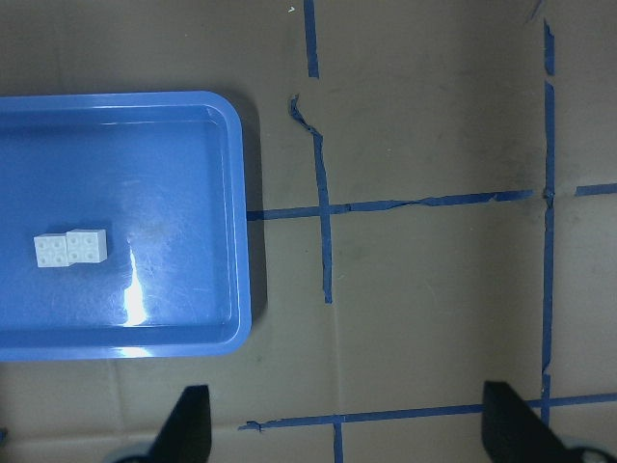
What's the distance from my viewpoint to the point at (60, 149)? A rough figure will do.
Answer: 458 millimetres
Report the depth value at the point at (4, 390). A rough figure will do.
Answer: 501 millimetres
How far back from the lens is the point at (221, 283)? A rough figure will do.
Answer: 480 millimetres
For this image, is the point at (346, 274) less than 300 millimetres away from the camera?
Answer: No
What's the depth to the point at (93, 365)? A rough figure will do.
Answer: 497 millimetres
For this image, determine the depth of the point at (301, 342). A rough figure will do.
Answer: 493 millimetres
I want to know how far the point at (492, 113) is from the camera. A rough figure will do.
Answer: 456 millimetres
What is the true 3D distance from the point at (492, 113) to the point at (221, 283)? A rough figure will do.
Answer: 334 millimetres
